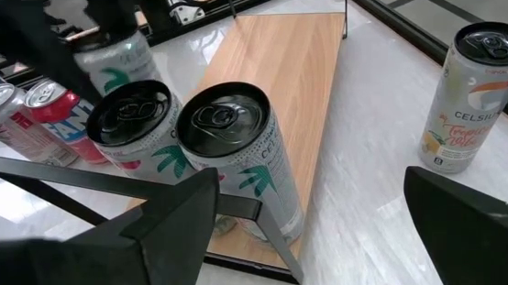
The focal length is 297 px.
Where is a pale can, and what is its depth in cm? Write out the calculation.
Location: (473, 100)
Opposite edges: (440, 77), (500, 113)
Size in the image = sqrt((500 - 440)^2 + (113 - 77)^2) = 70 px
Real size ≈ 6.0 cm
Depth = focal length * real size / size in the image = 297 * 6.0 / 70 = 25.5 cm
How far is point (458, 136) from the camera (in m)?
0.281
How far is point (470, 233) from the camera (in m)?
0.071
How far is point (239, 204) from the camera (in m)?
0.153
